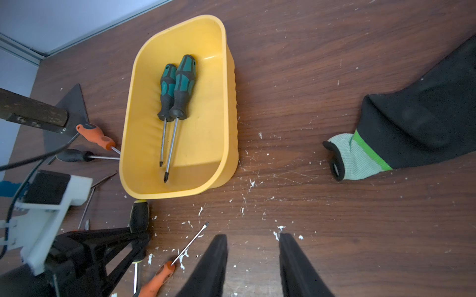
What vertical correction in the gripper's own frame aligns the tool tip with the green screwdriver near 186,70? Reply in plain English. Go 7.4 cm up.
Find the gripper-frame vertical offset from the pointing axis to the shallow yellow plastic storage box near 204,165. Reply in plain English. Shift 5.3 cm down.
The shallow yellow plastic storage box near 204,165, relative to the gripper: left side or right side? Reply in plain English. Left!
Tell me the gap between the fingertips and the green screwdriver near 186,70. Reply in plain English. 28.3 cm away.
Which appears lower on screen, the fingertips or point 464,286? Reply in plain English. In the image, point 464,286 appears lower than the fingertips.
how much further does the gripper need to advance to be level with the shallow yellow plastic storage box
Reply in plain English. Around 16.6 cm to go.
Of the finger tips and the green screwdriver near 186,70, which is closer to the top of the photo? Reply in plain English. The green screwdriver near 186,70 is nearer the top of the photo than the finger tips.
